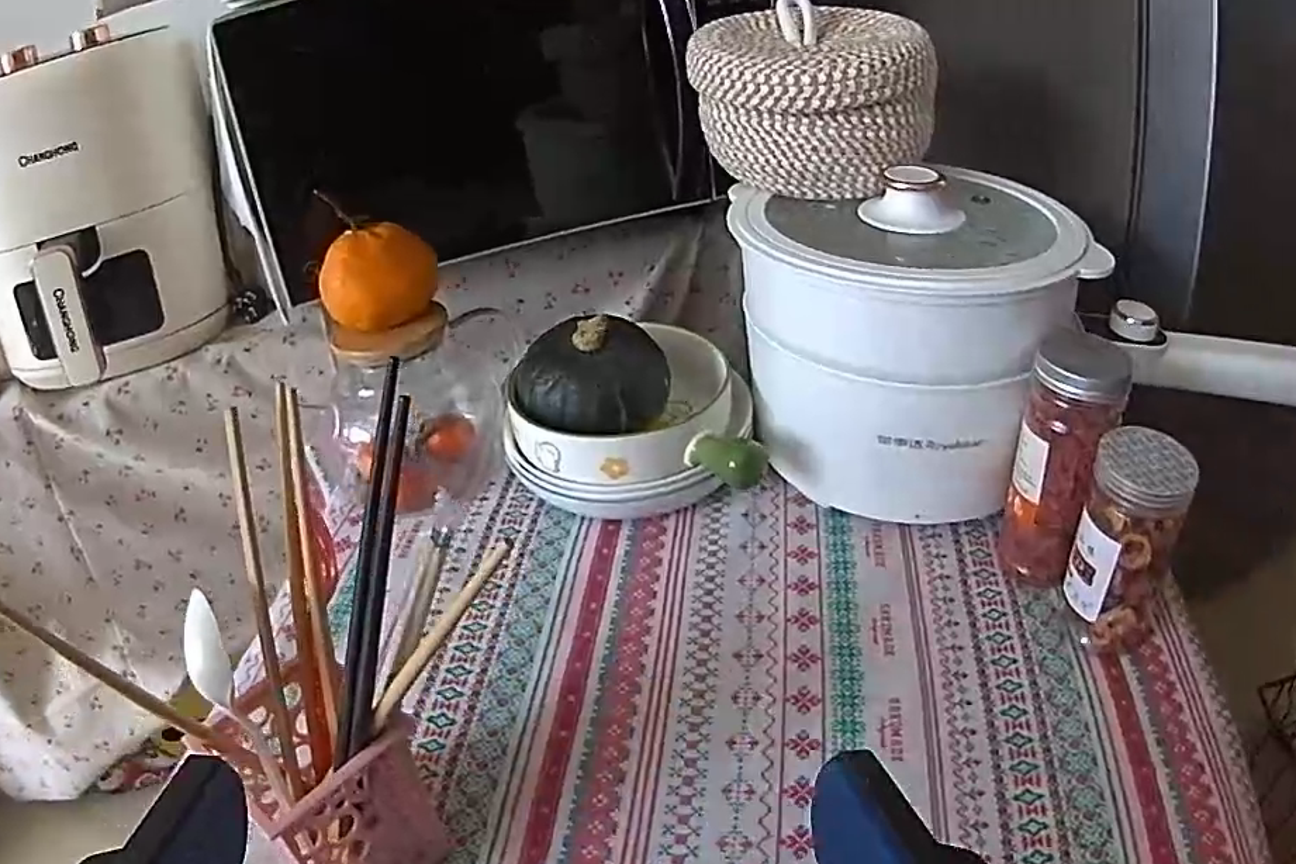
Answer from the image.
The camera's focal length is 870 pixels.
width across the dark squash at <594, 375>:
10 centimeters
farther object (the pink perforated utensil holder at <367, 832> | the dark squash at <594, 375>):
the dark squash
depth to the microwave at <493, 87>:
60 centimeters
